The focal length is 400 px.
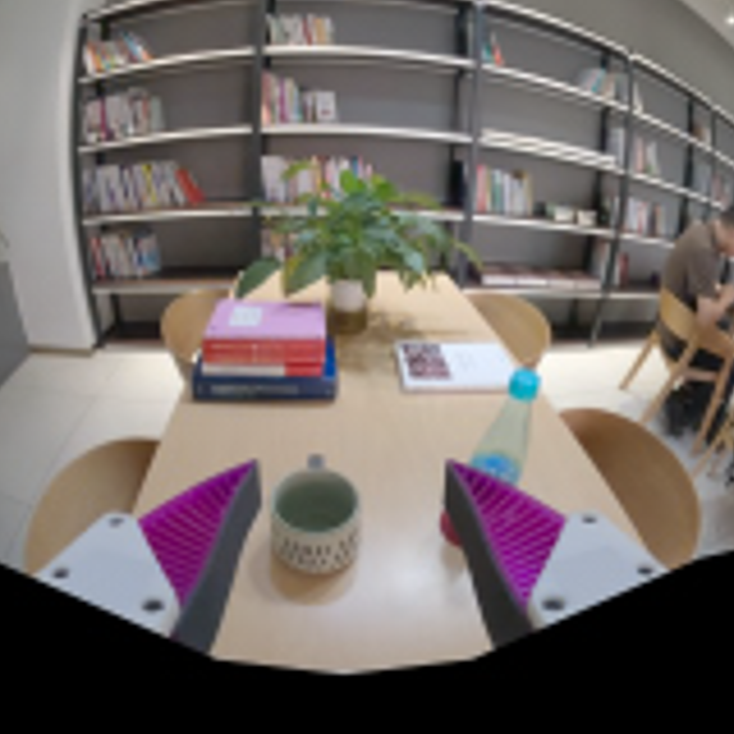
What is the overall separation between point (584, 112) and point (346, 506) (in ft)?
8.970

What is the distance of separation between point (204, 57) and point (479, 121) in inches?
55.78

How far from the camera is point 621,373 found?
2.234 m

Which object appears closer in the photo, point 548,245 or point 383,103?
point 383,103

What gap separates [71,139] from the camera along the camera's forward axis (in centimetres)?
144.6

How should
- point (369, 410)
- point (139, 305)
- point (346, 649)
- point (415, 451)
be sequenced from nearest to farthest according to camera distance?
point (346, 649) → point (415, 451) → point (369, 410) → point (139, 305)

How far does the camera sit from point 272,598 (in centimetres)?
37.8

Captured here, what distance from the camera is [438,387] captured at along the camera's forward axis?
0.733m

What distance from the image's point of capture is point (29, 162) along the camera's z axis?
1.379m

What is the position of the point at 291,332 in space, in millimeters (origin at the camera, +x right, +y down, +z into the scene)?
(-126, -56, 661)

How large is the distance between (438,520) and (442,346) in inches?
17.47

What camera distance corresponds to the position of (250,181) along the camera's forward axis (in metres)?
2.006

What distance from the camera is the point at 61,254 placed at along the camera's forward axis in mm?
1703

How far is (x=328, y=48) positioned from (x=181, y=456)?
185.0 centimetres

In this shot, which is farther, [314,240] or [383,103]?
[383,103]

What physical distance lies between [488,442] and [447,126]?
2128 millimetres

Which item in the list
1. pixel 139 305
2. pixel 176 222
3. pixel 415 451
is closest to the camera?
pixel 415 451

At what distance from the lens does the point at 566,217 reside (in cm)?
210.1

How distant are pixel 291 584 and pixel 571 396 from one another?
80.26 inches

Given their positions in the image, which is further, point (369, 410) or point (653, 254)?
point (653, 254)

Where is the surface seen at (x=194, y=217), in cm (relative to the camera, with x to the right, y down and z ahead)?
(-100.4, -84.8, 206.6)

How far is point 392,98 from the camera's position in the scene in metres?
1.835

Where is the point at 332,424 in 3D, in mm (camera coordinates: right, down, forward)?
(-55, 94, 648)
